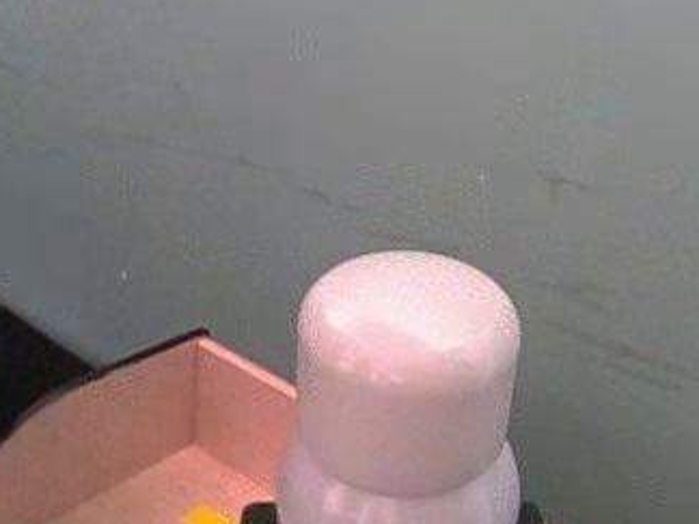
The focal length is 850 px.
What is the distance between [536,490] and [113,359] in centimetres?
31.6

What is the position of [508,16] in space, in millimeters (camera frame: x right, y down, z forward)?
(61, -94, 325)

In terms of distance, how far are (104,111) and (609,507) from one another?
1.165 feet

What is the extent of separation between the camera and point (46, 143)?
21.97 inches

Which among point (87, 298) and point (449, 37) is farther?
point (87, 298)

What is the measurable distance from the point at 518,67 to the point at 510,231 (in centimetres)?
6.6

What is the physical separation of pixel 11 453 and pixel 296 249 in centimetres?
17.9

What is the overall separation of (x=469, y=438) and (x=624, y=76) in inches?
8.52

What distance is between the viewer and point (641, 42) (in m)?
0.295

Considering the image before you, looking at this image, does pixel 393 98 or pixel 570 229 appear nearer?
pixel 570 229

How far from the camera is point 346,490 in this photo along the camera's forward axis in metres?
0.129

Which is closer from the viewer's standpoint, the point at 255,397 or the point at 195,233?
the point at 255,397

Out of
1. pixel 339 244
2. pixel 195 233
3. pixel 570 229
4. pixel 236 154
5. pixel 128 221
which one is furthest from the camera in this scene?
pixel 128 221

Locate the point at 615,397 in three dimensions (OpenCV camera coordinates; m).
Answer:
(0.107, 0.054, 0.339)

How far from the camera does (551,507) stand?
37.4cm

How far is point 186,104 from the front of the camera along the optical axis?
45.8 cm

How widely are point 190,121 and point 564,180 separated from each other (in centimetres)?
21.8

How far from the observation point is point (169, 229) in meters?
0.498

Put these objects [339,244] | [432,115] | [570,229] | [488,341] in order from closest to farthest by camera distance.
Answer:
[488,341]
[570,229]
[432,115]
[339,244]

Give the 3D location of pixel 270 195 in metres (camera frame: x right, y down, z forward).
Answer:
(-0.040, -0.034, 0.435)

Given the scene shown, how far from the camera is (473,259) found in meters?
0.365

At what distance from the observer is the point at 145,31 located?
464 mm

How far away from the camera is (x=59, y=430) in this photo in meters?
0.315
